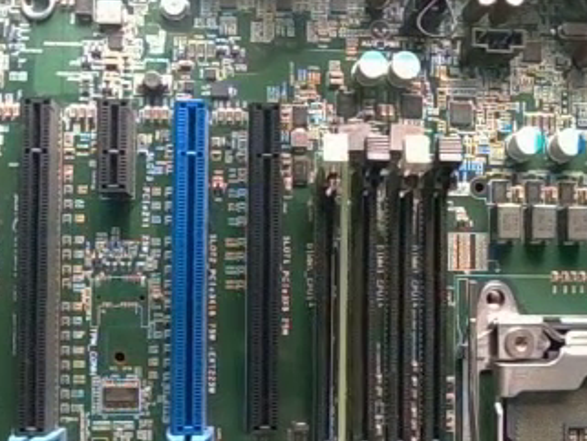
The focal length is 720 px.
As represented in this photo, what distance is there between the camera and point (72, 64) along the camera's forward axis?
20.8 centimetres

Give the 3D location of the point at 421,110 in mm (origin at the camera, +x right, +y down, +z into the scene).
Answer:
(38, -32, 214)

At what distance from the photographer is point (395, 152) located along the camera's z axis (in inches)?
7.95

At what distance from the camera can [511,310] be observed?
0.209 m

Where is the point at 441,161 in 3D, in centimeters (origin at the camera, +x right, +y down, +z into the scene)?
(4.0, -1.5, 19.4)

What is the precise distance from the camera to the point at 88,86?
0.682 feet

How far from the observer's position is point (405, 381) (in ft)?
0.664

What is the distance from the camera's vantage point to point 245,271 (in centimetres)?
20.5

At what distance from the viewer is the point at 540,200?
0.698ft

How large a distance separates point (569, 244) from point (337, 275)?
0.071m

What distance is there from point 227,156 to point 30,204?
0.183ft

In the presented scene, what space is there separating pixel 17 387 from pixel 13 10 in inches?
4.16

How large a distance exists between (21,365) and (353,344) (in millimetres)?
92

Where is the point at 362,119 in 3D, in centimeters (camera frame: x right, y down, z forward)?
(2.0, -2.9, 21.3)

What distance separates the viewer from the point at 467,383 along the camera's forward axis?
0.203m

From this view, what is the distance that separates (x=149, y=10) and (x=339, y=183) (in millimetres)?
74

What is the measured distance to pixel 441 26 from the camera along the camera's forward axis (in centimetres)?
21.6

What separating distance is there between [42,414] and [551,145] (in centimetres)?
16.2
